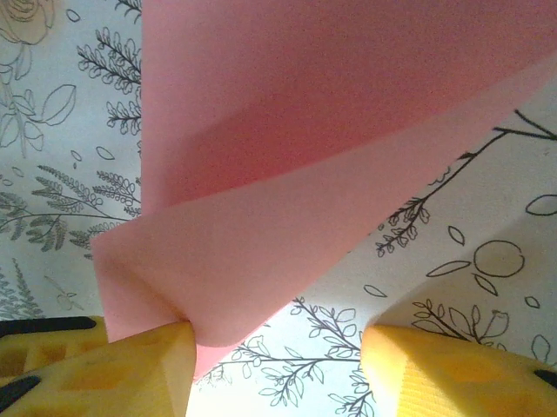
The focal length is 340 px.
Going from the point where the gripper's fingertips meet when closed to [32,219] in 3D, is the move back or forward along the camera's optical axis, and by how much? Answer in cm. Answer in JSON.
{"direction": "forward", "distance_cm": 3.8}

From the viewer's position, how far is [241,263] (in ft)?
0.295

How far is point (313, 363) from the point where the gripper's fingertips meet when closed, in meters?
0.016

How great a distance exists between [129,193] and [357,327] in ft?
0.255

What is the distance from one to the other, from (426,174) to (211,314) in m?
0.069

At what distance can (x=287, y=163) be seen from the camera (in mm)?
80

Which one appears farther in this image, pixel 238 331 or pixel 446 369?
pixel 238 331

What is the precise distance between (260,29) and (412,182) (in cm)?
4.5

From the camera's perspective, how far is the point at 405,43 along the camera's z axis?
63 mm

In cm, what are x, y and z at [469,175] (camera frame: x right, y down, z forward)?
(3.7, -0.6, 6.6)

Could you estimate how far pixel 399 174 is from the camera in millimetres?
72

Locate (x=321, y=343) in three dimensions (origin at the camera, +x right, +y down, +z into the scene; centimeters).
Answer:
(1.2, 3.9, 9.7)

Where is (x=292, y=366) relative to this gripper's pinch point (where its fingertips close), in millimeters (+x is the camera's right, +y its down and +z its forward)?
(2, 13, 12)

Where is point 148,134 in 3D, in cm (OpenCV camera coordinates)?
(-3.6, -2.0, 9.2)

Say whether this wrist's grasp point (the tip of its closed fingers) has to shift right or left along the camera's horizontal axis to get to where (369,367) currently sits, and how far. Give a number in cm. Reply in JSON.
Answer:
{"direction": "right", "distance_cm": 2.3}

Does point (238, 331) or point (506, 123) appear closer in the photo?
point (506, 123)

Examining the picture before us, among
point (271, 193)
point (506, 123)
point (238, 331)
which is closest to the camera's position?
point (506, 123)

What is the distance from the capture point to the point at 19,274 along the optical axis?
15.1 centimetres

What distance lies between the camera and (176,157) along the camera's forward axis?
0.299ft

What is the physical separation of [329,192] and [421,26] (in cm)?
3.7

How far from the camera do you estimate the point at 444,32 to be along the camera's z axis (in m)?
0.060

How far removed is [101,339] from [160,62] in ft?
0.311

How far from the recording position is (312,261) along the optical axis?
8.7cm

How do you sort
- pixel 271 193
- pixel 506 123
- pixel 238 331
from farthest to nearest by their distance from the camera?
pixel 238 331 → pixel 271 193 → pixel 506 123

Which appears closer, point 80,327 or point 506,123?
point 506,123

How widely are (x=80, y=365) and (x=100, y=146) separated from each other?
0.206 feet

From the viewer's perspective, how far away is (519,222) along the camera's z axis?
0.066m
